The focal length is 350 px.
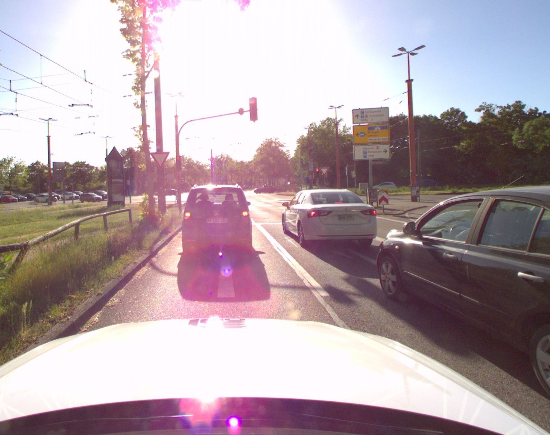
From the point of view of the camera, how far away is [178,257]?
7.64 m

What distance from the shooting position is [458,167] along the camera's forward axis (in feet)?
233

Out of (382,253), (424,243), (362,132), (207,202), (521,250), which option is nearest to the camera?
(521,250)

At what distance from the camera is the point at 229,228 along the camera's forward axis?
26.4ft

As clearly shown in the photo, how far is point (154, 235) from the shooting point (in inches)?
385

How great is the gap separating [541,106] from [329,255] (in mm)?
73167

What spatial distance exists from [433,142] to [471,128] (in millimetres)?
9855

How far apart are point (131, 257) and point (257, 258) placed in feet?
8.80

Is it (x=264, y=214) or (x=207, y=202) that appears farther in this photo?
(x=264, y=214)

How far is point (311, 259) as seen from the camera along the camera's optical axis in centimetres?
781

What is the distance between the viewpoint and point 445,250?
13.3ft

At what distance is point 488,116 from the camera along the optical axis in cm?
6818

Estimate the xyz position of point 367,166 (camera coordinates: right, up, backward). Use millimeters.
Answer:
(17147, 9883, -71892)

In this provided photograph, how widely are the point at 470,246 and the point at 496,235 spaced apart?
30cm

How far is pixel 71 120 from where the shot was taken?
2108cm

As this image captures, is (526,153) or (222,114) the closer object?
(222,114)

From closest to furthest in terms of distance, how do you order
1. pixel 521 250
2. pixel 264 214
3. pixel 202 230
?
pixel 521 250 → pixel 202 230 → pixel 264 214

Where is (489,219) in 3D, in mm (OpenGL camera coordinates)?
(1974, 1, -3763)

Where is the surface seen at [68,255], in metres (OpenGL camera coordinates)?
(-3.42, -0.65, -5.30)

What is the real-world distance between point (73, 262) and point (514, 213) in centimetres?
605

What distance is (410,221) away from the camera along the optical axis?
476 cm

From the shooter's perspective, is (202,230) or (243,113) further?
(243,113)

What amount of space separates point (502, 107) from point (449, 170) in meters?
14.4
